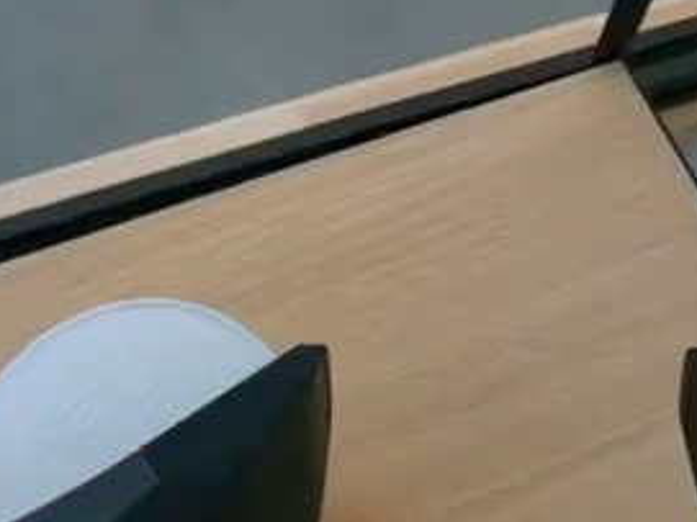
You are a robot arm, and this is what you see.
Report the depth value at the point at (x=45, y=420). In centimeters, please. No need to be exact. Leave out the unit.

12

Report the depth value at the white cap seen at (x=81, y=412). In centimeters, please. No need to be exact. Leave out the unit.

12

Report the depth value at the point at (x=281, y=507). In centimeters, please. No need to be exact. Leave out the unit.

8

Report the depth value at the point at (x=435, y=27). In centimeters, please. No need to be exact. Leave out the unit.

115

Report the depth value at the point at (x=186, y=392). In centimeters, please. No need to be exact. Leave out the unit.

12

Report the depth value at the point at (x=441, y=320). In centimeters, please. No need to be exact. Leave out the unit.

19

